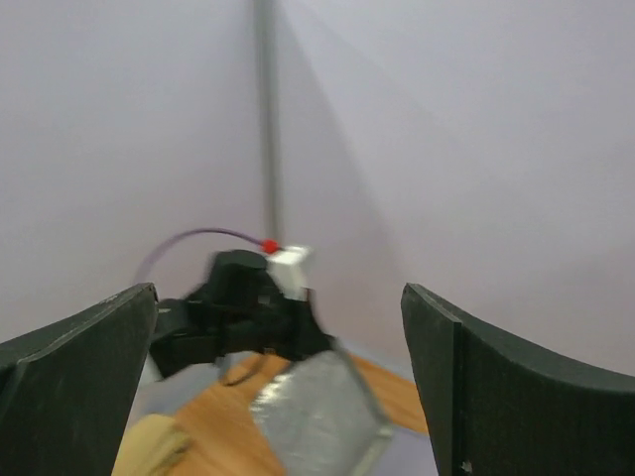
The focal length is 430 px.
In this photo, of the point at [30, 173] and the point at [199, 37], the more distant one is the point at [199, 37].
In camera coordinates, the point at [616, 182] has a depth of 0.701m.
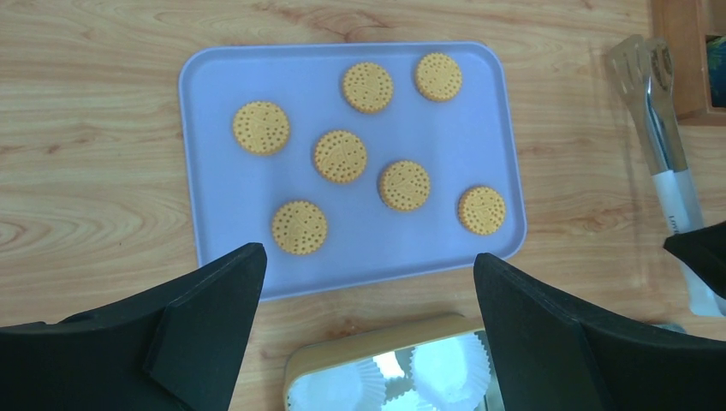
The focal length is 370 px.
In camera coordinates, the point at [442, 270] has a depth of 0.349m.
